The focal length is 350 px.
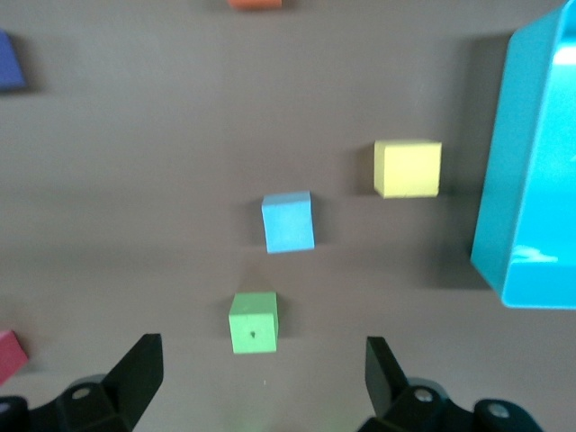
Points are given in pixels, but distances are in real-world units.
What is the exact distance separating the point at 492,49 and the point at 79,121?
531 millimetres

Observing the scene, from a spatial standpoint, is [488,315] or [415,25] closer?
[415,25]

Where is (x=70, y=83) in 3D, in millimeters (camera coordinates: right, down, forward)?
(-282, -172, 443)

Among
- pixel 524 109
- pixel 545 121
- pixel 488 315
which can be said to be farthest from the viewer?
pixel 488 315

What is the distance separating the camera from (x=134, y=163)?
471 mm

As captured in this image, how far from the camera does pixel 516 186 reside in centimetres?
38.4

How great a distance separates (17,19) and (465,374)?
805mm

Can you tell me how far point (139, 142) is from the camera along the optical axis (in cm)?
46.3

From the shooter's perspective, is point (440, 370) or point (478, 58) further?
point (440, 370)

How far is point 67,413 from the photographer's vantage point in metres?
0.096

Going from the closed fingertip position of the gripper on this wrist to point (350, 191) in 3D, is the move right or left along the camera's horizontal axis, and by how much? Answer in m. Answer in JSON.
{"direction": "right", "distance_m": 0.093}

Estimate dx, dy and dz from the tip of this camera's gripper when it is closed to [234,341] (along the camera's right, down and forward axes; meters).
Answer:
(-0.065, 0.109, 0.309)

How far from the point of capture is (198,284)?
1.718 ft

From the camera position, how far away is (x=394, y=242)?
0.495 metres

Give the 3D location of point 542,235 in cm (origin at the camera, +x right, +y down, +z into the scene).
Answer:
(35.4, 2.5, 48.4)

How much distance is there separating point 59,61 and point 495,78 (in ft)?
1.791

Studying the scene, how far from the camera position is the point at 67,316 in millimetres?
547

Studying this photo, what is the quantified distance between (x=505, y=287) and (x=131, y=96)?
20.24 inches

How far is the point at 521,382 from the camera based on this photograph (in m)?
0.562

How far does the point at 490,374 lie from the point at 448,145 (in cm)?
38.4

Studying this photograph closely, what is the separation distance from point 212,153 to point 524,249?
45.6cm

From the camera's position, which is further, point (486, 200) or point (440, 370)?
point (440, 370)

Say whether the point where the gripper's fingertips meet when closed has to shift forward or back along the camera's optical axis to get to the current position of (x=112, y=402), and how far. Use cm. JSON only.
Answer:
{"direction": "back", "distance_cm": 5.4}

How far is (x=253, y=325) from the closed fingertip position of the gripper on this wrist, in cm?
31.7

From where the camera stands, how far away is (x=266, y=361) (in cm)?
56.3

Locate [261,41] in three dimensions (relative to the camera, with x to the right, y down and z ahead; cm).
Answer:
(-3.5, -21.4, 42.3)

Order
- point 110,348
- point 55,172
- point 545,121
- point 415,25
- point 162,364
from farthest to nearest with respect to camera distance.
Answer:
point 110,348
point 55,172
point 545,121
point 415,25
point 162,364
